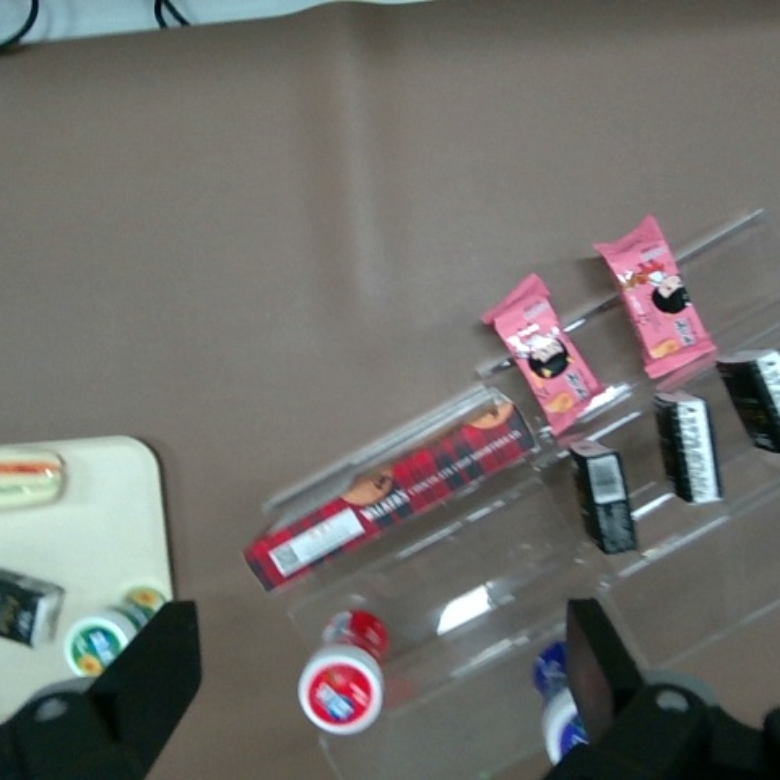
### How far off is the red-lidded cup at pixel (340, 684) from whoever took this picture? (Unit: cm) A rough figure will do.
About 42 cm.

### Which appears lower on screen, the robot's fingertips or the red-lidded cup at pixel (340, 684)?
The red-lidded cup at pixel (340, 684).

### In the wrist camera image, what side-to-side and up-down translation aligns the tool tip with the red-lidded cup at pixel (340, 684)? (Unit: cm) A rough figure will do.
5 cm left; 18 cm down.

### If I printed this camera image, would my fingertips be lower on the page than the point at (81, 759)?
No.

